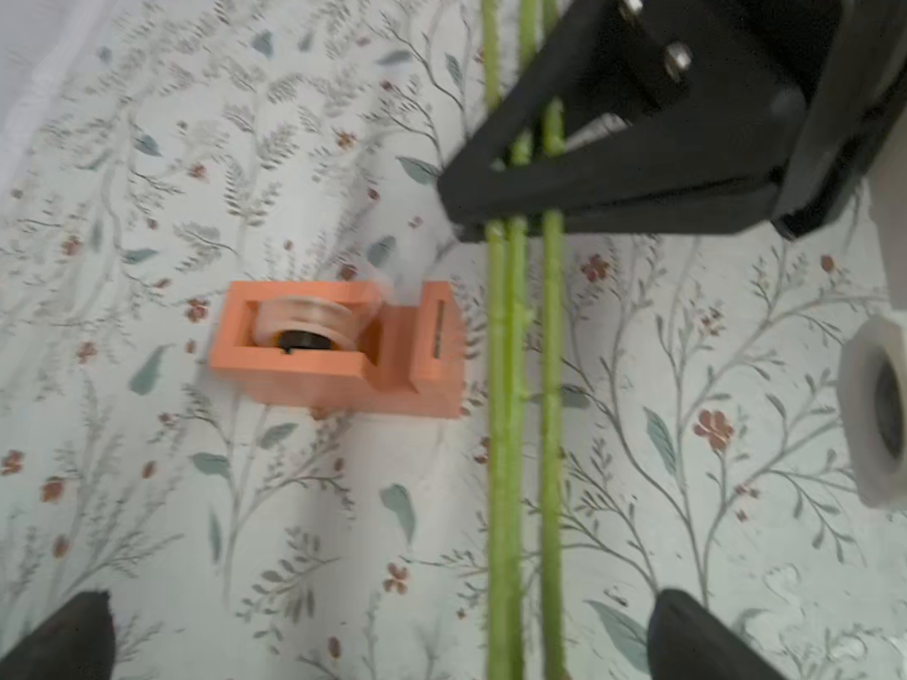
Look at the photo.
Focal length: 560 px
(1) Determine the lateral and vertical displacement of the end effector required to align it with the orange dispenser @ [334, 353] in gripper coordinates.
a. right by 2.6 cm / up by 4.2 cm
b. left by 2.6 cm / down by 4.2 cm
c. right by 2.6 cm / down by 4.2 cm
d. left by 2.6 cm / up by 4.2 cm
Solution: b
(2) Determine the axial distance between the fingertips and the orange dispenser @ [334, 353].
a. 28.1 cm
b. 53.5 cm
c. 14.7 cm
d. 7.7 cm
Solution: c
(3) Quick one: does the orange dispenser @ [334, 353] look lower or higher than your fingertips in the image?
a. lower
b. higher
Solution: b
